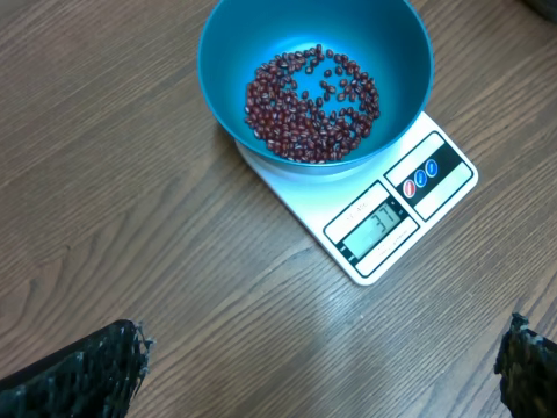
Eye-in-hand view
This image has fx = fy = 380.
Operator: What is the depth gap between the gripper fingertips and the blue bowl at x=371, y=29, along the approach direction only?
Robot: The blue bowl at x=371, y=29 is 10.9 in ahead.
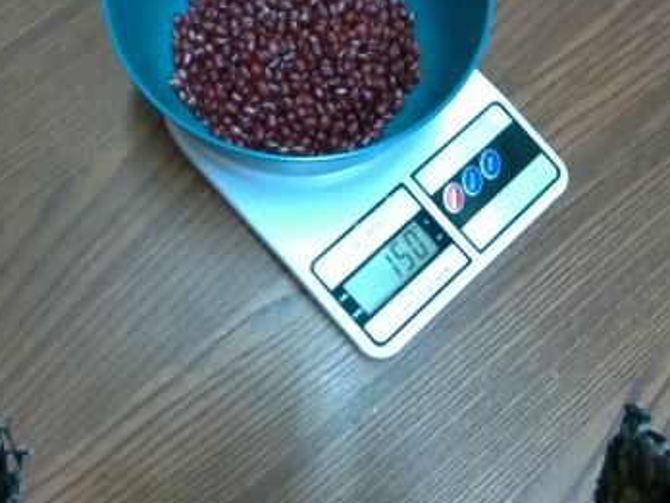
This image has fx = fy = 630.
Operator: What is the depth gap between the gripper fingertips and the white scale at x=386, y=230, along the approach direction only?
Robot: The white scale at x=386, y=230 is 8.7 in ahead.
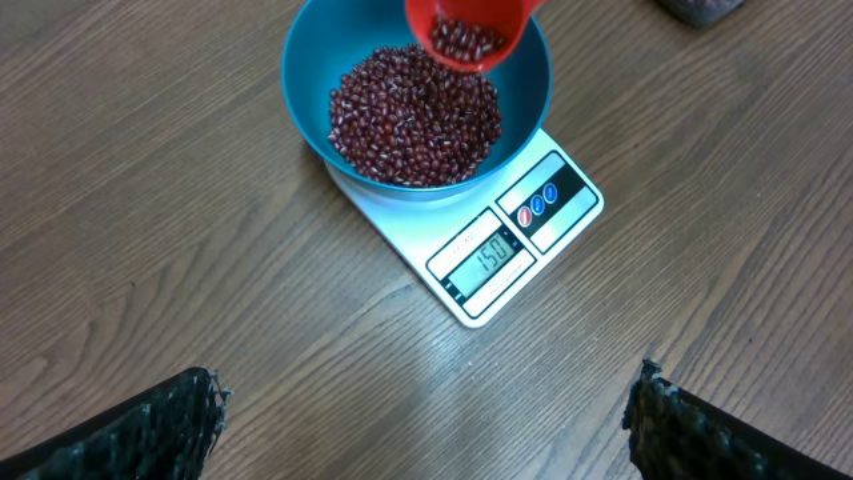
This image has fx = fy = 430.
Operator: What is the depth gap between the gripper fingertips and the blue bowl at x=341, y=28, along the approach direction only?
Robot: The blue bowl at x=341, y=28 is 10.6 in ahead.
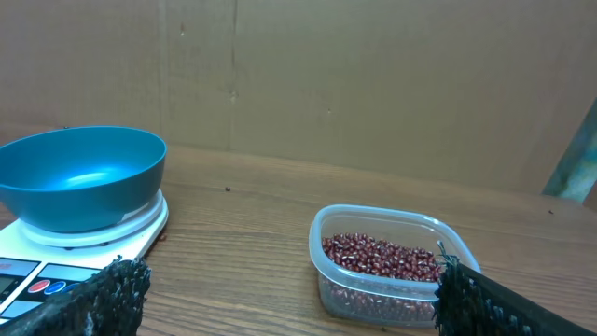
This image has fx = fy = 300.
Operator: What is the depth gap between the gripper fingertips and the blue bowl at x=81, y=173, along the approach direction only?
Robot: The blue bowl at x=81, y=173 is 11.0 in ahead.
